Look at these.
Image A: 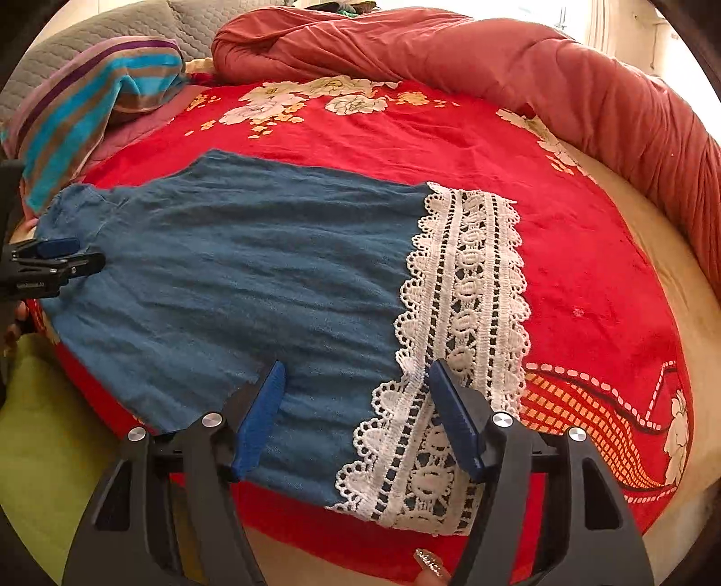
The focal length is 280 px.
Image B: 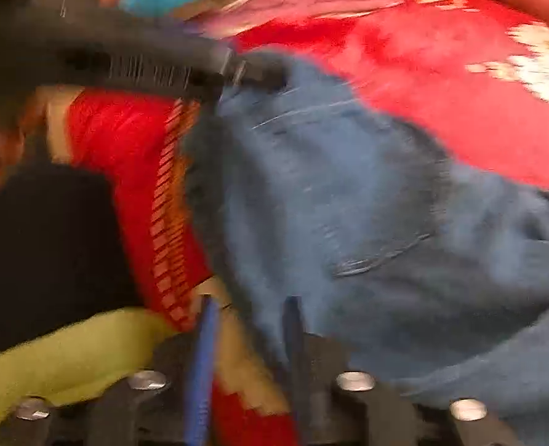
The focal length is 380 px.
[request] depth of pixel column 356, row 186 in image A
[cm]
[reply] About 19.0 cm.
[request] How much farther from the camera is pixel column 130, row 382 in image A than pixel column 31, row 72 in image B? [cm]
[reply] 2.6 cm.
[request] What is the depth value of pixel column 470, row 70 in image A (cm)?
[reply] About 40.1 cm.
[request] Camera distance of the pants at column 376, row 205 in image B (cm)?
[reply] About 20.4 cm.
